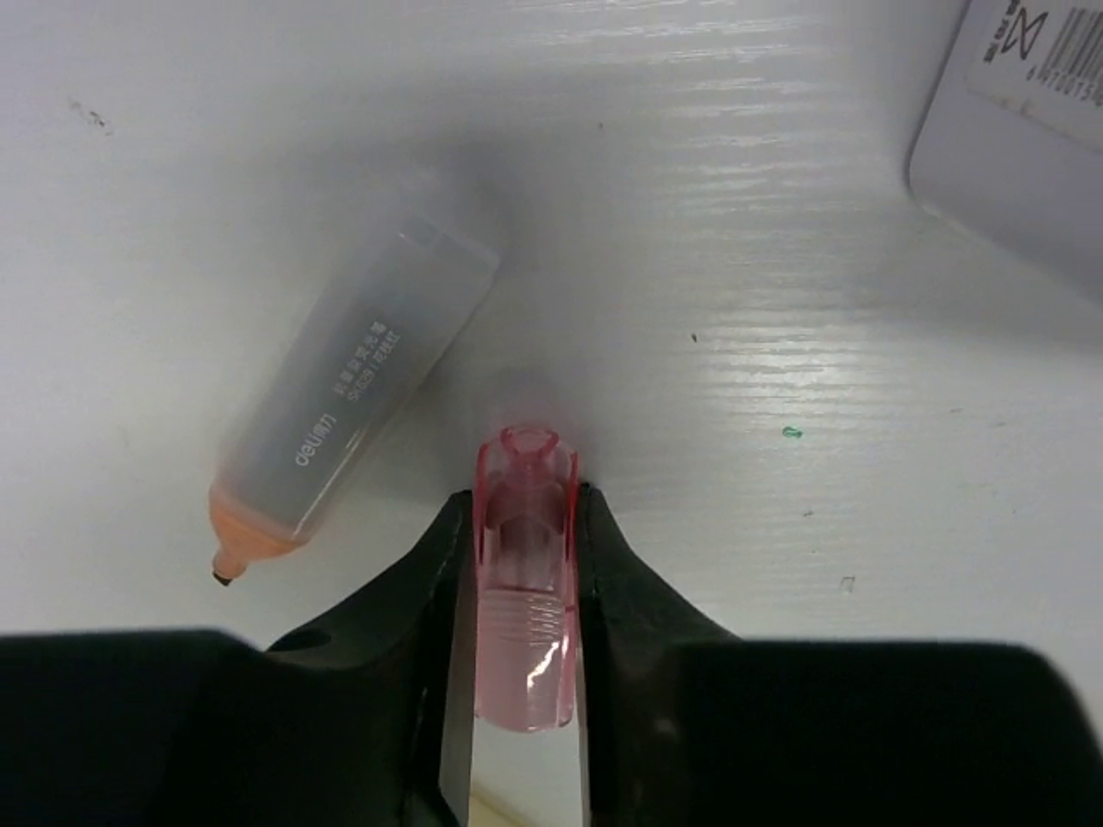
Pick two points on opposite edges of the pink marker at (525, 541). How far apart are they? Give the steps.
Physical size ≈ 6.4 cm
Opposite edges: (523, 731), (527, 426)
Apparent size = √((527 − 523)² + (731 − 426)²) = 305 px
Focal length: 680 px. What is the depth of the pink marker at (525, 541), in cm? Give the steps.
Distance from the camera = focal length × physical size ÷ apparent size = 680 × 6.4 ÷ 305 = 14.3 cm
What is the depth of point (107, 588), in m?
0.171
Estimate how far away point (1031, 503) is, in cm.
14.8
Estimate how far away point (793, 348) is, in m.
0.132
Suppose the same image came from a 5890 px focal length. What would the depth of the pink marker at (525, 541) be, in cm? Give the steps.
Distance from the camera = focal length × physical size ÷ apparent size = 5890 × 6.4 ÷ 305 = 123.6 cm
